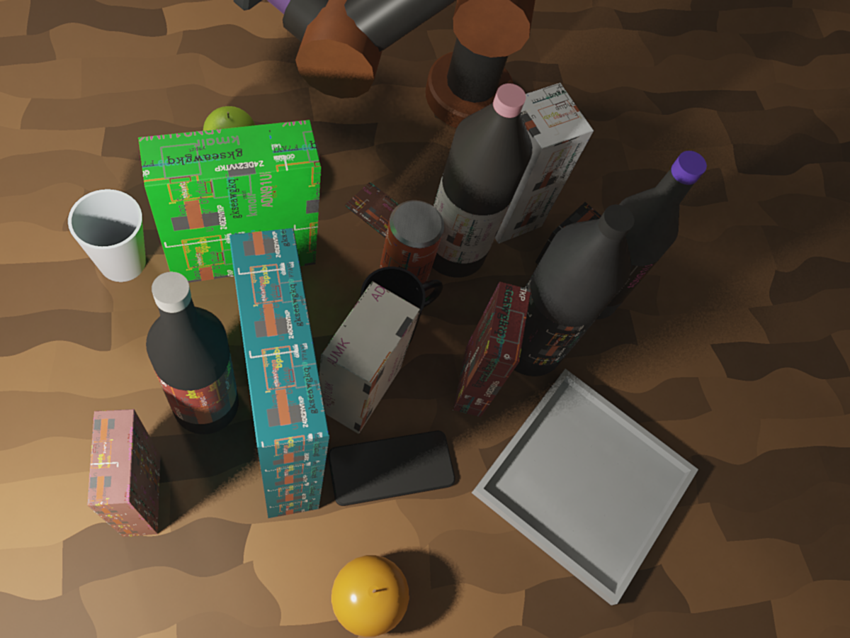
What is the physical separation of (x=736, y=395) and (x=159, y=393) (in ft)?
2.410

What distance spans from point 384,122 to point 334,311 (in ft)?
1.030

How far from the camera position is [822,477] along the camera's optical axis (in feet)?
3.321

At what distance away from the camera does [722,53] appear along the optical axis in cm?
131.0

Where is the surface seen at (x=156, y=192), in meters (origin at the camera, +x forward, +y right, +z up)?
(0.807, -0.275, 0.130)

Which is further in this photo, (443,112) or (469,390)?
(443,112)

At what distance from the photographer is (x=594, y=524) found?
938 mm

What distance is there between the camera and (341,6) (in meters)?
0.951

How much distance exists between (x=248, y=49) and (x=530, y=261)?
0.521m

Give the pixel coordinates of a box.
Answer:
[124,473]

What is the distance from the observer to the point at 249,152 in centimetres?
82.8

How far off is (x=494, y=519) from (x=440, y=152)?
524 millimetres

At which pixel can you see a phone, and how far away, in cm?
[390,468], 92.4 cm

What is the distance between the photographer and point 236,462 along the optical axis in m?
0.908

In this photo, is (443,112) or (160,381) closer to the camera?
(160,381)

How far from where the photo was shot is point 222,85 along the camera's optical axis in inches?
44.41

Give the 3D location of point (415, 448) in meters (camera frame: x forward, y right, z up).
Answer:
(0.938, -0.011, -0.154)

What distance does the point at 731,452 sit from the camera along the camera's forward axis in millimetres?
1007

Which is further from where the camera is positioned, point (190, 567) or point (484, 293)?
point (484, 293)
